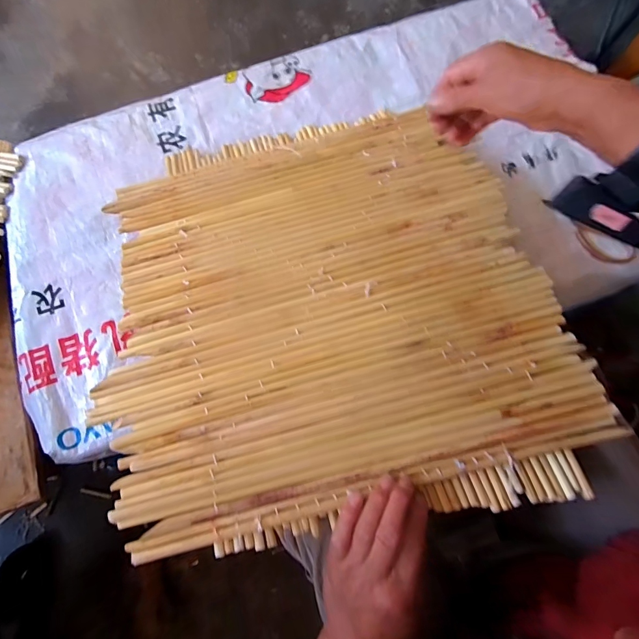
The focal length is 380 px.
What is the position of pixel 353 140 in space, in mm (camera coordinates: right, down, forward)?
(43, -237, 497)

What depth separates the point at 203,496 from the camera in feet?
1.06

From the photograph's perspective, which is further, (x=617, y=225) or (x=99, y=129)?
(x=99, y=129)

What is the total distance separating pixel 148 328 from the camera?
1.270 feet

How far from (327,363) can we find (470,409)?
5.39 inches

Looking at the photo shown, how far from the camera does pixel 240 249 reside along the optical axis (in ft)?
1.41

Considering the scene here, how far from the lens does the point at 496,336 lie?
1.284 feet

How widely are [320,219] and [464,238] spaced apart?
16.3 centimetres

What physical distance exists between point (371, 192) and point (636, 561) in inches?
15.32

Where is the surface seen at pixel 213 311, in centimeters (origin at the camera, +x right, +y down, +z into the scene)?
(-11.6, -0.9, 39.9)

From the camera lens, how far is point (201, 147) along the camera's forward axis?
51.3cm

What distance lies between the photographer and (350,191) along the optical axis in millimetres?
463

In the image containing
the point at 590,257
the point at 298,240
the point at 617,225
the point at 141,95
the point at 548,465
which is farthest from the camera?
the point at 141,95

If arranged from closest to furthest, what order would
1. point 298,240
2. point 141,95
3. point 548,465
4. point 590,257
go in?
point 548,465 < point 298,240 < point 590,257 < point 141,95

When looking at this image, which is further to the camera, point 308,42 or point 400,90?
point 308,42

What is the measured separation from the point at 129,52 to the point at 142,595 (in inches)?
44.78

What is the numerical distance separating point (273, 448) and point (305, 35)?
3.156 feet

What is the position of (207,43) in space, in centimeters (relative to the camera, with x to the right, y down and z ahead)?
(-27.2, -66.6, 86.9)

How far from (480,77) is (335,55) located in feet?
1.01

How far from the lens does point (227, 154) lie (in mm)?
501

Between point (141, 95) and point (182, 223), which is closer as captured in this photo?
point (182, 223)

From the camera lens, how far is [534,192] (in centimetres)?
52.0

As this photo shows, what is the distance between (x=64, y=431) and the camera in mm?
431
